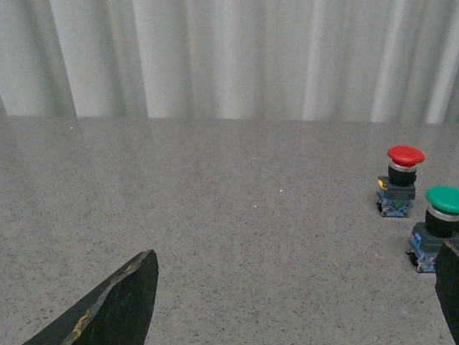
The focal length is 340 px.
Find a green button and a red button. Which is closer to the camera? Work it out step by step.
Green button: pixel (451, 201), depth ~ 27.7 cm
Red button: pixel (405, 156), depth ~ 35.1 cm
Depths: 27.7 < 35.1
Closer to the camera: green button
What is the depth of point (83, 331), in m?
0.07
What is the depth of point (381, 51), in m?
0.62
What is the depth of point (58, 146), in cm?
55.9
